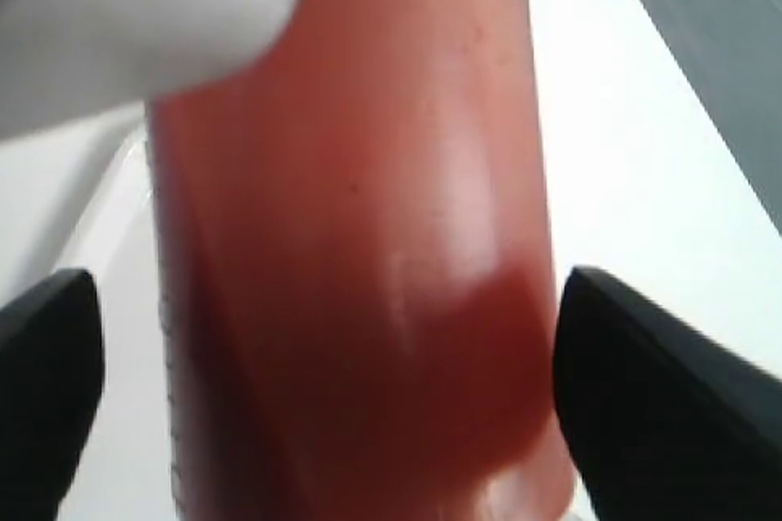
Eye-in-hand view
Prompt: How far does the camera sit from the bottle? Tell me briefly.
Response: 10.5 centimeters.

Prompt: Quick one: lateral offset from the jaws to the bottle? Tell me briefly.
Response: It's 0.4 centimeters to the right.

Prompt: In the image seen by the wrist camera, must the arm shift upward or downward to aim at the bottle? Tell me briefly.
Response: Up, in the camera frame.

